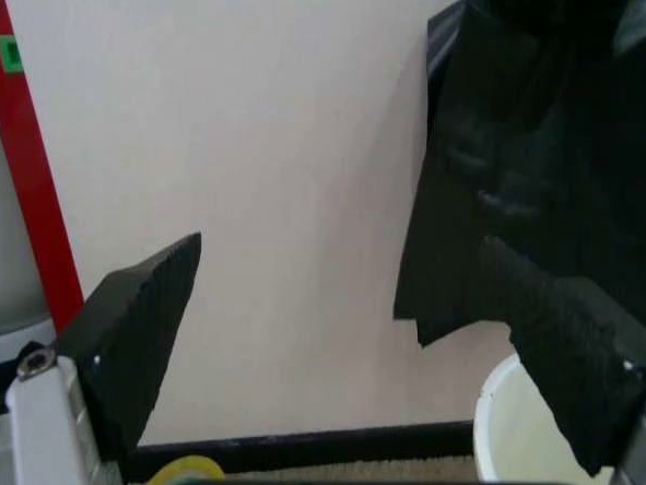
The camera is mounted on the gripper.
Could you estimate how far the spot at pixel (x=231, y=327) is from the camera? Approximately 50.2 cm.
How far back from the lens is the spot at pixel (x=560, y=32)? Approximately 36.7 cm.
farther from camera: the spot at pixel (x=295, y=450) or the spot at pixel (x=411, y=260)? The spot at pixel (x=295, y=450).
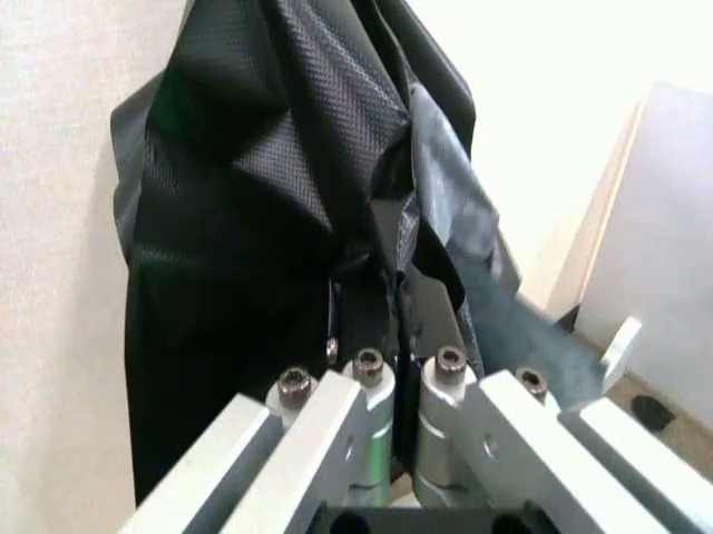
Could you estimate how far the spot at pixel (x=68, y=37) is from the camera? Approximately 19.4 cm.
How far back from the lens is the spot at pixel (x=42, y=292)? Approximately 23.0 cm.
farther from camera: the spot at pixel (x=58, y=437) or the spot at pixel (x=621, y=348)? The spot at pixel (x=621, y=348).
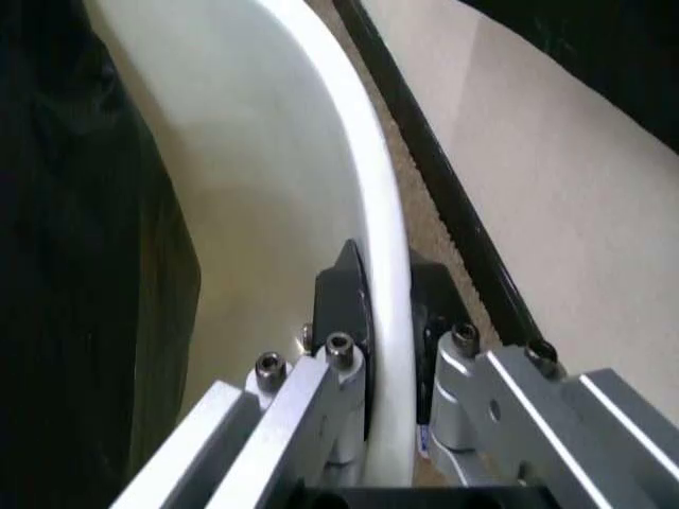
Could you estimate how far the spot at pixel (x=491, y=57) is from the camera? Approximately 25.5 cm.
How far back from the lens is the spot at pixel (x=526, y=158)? Approximately 24.9 cm.
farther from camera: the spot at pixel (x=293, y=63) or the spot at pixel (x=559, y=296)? The spot at pixel (x=559, y=296).
